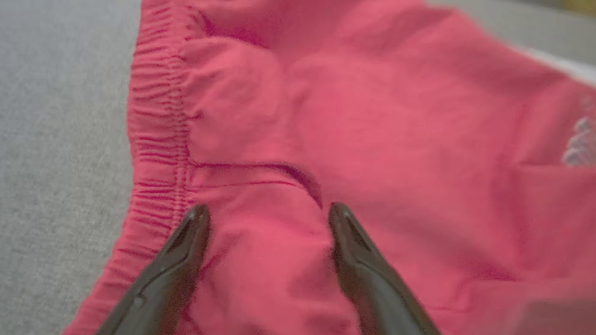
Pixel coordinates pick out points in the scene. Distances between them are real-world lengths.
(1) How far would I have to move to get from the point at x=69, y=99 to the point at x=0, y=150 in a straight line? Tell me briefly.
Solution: I'd say 3.8 centimetres.
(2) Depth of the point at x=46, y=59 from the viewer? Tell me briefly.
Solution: Looks like 15.1 centimetres.
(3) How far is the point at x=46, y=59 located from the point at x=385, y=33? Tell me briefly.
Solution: Roughly 18.0 centimetres.
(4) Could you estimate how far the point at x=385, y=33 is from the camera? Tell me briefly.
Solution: The point at x=385, y=33 sits about 15.1 centimetres away.
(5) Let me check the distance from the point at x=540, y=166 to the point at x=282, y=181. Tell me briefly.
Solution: roughly 9.1 centimetres
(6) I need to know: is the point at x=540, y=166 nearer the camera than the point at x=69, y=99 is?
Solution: Yes.
